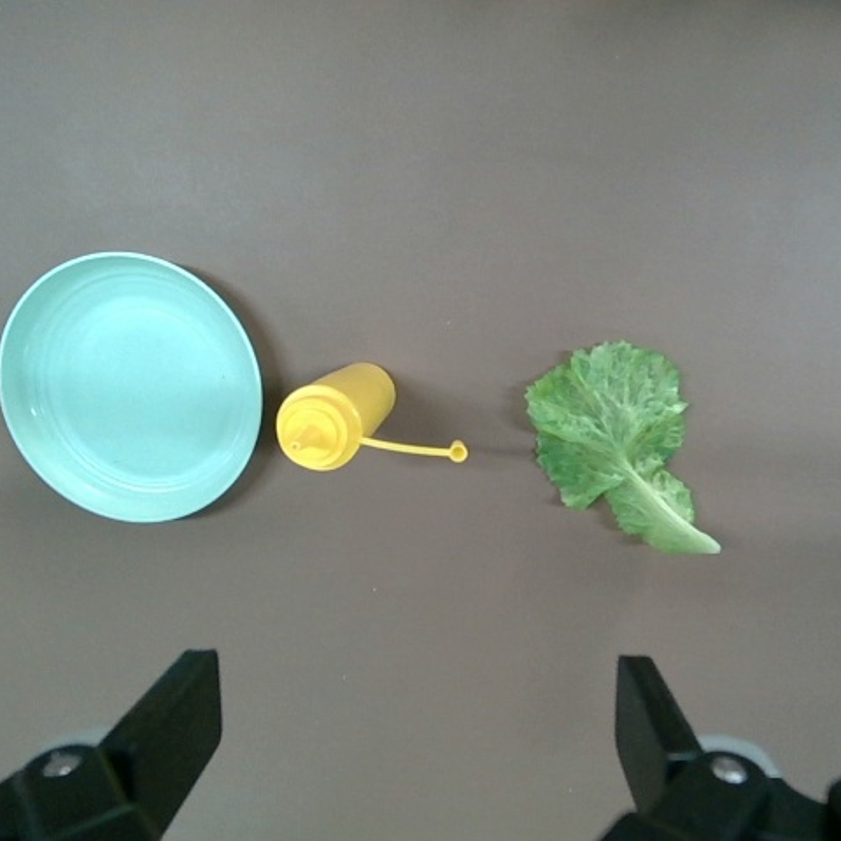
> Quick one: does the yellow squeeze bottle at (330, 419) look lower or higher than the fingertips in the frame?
Higher
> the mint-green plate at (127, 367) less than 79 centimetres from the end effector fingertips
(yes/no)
Yes
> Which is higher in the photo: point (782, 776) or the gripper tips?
The gripper tips
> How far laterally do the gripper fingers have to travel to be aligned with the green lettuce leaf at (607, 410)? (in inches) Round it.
right 4
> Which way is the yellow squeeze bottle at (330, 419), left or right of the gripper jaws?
left
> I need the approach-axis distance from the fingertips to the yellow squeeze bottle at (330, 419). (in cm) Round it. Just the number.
20
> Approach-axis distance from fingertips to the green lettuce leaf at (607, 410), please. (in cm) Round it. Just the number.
33
